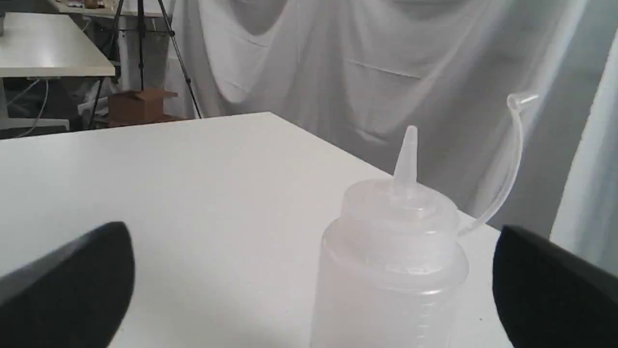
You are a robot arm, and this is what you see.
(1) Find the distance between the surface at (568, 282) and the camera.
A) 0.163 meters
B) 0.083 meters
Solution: B) 0.083 meters
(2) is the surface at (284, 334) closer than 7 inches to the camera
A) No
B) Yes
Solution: A) No
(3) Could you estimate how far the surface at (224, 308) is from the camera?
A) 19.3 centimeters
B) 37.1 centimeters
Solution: B) 37.1 centimeters
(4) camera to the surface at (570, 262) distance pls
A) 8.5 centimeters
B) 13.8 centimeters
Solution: A) 8.5 centimeters
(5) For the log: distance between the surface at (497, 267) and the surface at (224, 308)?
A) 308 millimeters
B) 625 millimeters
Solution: A) 308 millimeters
